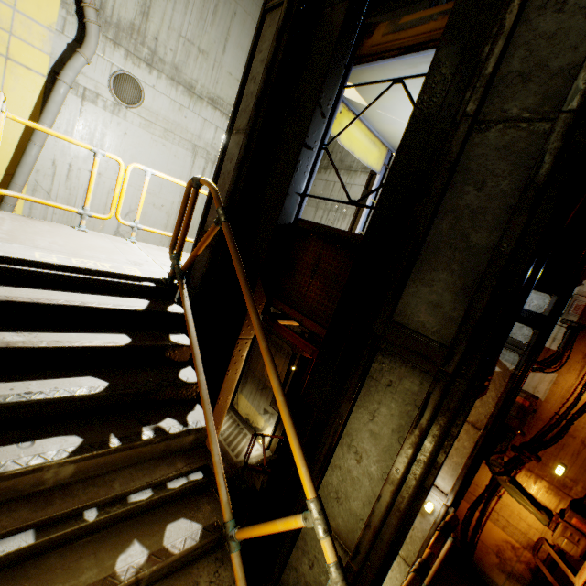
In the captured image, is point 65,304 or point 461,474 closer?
point 65,304

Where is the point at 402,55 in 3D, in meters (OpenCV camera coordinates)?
(1.18, -2.55, 3.15)

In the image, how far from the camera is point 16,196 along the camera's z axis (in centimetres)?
418

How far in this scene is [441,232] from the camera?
6.28 ft

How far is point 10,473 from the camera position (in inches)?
74.4

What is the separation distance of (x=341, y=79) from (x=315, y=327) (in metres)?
2.92

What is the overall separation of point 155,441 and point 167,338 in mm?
1114

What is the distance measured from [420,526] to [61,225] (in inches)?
321

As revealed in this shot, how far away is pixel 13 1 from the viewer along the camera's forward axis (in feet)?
19.7

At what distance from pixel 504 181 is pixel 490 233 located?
0.31 metres

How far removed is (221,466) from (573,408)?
739 cm

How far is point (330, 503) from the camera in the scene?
224 cm

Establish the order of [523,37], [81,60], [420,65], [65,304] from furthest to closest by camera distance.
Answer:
1. [81,60]
2. [420,65]
3. [65,304]
4. [523,37]

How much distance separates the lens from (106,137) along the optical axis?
25.5ft

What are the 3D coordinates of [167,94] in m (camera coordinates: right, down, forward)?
(-3.56, -5.60, 8.28)

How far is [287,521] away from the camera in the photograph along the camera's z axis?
1.95m

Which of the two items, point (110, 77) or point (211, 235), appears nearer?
point (211, 235)

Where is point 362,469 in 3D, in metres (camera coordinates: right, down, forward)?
(0.50, 1.26, 2.10)

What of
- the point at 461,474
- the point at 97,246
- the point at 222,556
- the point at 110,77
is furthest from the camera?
the point at 110,77

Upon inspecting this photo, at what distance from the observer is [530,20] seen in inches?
67.3

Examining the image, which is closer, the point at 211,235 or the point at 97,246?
the point at 211,235

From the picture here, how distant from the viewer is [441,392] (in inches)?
69.0

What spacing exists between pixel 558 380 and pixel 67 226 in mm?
9915
